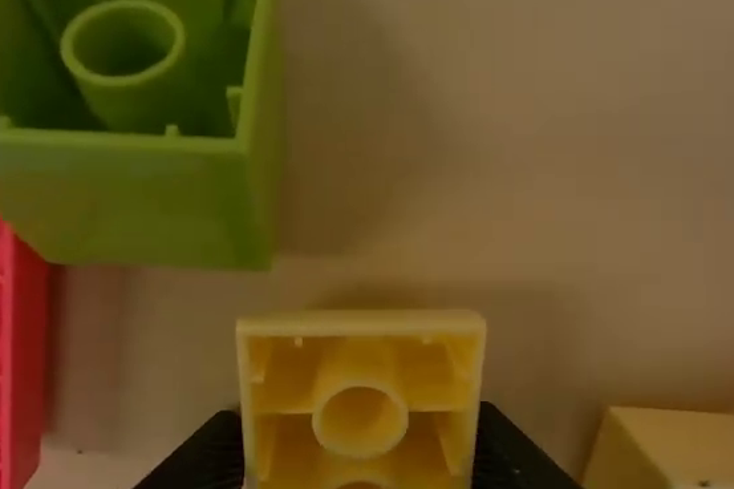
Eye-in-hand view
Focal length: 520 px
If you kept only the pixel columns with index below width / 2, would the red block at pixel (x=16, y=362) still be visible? Yes.
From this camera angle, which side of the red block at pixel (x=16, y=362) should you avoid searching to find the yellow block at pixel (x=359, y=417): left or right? Left.
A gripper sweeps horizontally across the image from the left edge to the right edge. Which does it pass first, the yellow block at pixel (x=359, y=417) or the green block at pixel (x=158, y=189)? The green block.
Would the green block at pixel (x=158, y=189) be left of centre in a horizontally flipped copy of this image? No.
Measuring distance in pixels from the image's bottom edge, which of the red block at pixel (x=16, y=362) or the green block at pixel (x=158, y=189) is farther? The green block.
